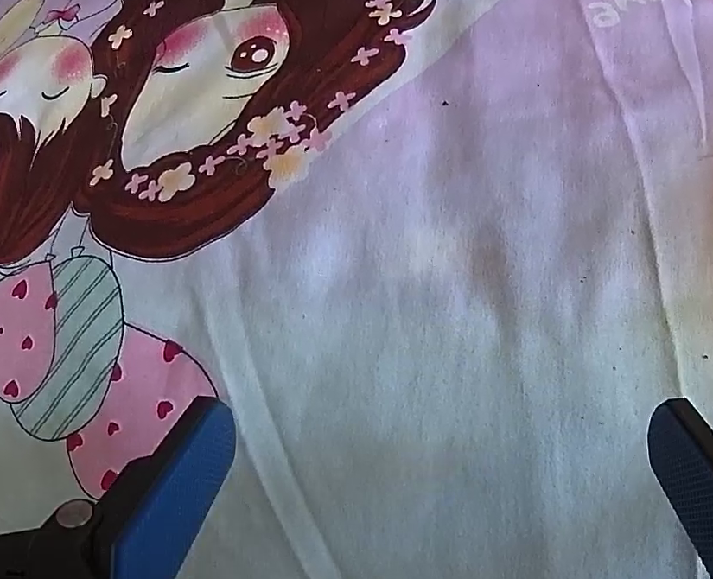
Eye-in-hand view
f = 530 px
**Question:** Can you tell how far the spot at (212, 246) is from the camera? (in mm) Answer in JSON.
**Answer:** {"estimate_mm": 186}

**Question:** Please tell me the depth of the spot at (686, 26) as seen from the camera. (in mm) Answer in JSON.
**Answer:** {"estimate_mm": 173}

**Question:** What's the distance to the spot at (684, 218) from the camera position? (in mm) Answer in JSON.
**Answer:** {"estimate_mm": 152}

**Question:** Of the spot at (115, 507) and the spot at (106, 233), which one is farther from the camera? Answer in JSON.
**Answer:** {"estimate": "spot at (106, 233)"}

**Question:** In this photo, does the spot at (492, 199) lie less than 300mm from the point the shot was taken from? Answer in JSON.
**Answer:** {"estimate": true}

**Question:** How much distance separates the camera from the spot at (237, 258)? (in mm) Answer in JSON.
**Answer:** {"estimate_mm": 182}

